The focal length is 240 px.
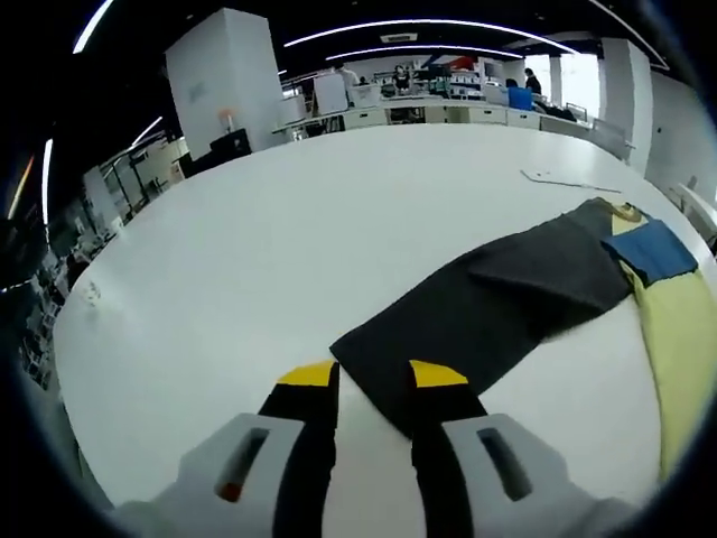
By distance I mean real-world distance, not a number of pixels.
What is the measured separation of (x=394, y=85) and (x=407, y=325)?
6.136m

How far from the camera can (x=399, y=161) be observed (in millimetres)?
434

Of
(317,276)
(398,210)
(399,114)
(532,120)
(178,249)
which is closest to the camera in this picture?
(317,276)

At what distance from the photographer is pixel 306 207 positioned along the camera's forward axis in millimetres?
334

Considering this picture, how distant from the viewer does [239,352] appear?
0.160 m

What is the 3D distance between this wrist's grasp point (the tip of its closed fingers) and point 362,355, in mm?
26

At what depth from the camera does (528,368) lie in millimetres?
119

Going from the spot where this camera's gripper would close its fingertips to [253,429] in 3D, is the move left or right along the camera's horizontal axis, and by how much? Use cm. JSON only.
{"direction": "left", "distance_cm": 3.4}

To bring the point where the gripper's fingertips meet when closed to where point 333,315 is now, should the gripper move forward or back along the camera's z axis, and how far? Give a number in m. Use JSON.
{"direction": "forward", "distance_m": 0.056}

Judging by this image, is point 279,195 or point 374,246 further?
point 279,195

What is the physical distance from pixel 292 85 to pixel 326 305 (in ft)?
20.113

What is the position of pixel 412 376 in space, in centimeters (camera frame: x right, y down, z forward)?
(2.0, 5.1, 9.7)

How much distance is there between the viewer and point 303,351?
15.7cm

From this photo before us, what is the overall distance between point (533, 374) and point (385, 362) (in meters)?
0.101

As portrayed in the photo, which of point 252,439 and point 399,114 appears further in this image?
point 399,114

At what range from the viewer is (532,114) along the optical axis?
156.6cm

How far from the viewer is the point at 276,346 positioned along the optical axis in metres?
0.162

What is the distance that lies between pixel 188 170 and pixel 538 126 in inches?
150.43

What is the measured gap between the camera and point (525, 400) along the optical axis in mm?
103

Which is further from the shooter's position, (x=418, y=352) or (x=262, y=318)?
(x=262, y=318)

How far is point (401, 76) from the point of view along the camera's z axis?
4.406 meters

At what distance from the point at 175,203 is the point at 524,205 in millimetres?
981

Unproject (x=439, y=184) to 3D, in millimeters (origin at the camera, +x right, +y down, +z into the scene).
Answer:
(107, -120, 334)

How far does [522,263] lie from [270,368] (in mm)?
224

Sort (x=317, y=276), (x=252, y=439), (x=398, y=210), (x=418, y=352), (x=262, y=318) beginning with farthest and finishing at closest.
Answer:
1. (x=398, y=210)
2. (x=317, y=276)
3. (x=262, y=318)
4. (x=418, y=352)
5. (x=252, y=439)

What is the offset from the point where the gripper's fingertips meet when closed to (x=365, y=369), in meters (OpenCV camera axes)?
(0.000, 0.017, 0.016)

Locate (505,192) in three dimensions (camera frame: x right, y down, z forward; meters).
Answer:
(0.201, -0.105, 0.297)
